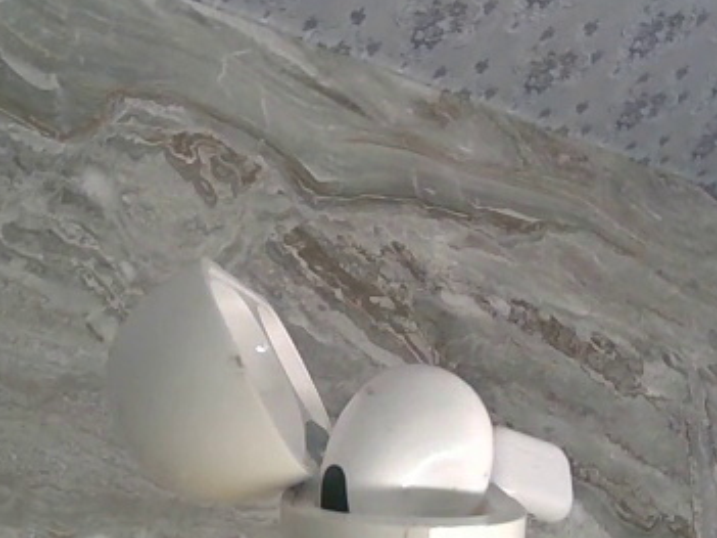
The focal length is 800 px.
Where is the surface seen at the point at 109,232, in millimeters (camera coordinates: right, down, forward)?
(-113, -16, 367)

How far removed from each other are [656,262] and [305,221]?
0.339 meters

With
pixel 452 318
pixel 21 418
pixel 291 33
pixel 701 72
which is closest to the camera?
pixel 21 418

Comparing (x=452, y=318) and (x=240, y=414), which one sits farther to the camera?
(x=452, y=318)

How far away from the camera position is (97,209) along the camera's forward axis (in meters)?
0.370

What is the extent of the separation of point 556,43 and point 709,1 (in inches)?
4.80

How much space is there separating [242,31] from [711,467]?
1.372ft

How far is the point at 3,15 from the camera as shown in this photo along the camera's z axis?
1.337 ft

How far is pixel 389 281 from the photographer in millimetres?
454

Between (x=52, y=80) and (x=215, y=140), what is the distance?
86 mm

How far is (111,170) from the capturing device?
0.388 metres

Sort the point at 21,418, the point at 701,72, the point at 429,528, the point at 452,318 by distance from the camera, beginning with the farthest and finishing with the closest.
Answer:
1. the point at 701,72
2. the point at 452,318
3. the point at 21,418
4. the point at 429,528

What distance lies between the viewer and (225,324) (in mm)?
76

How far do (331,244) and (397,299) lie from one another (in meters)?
0.048

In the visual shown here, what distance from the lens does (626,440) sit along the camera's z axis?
1.614 ft

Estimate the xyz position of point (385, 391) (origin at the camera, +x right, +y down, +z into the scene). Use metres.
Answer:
(0.003, 0.012, 0.075)

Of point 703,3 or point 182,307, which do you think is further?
point 703,3

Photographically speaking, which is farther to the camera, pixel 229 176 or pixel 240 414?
pixel 229 176

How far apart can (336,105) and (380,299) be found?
14.8 centimetres

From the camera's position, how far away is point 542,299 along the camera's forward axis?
528 millimetres

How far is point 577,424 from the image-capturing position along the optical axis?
18.67 inches

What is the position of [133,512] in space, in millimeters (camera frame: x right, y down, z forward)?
(-85, 92, 297)

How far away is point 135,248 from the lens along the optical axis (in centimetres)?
37.0
